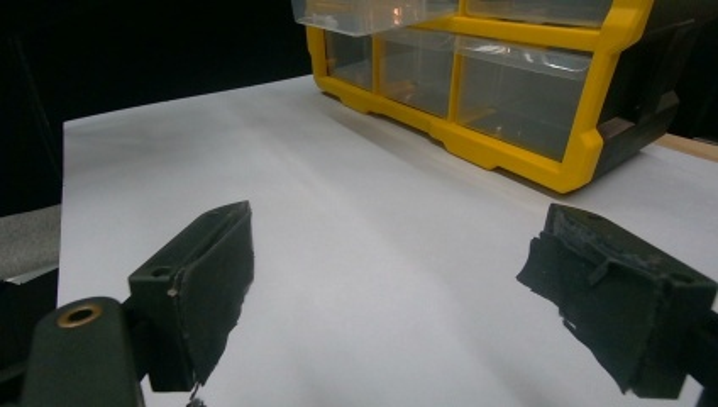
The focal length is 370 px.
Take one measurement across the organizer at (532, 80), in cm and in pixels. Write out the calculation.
Real size ≈ 35.5 cm
Edge pixels: (336, 96), (674, 96)
Size in pixels = 674 − 336 = 338 px
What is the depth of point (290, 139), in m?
0.408
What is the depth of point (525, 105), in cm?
29.2
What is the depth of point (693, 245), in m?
0.235
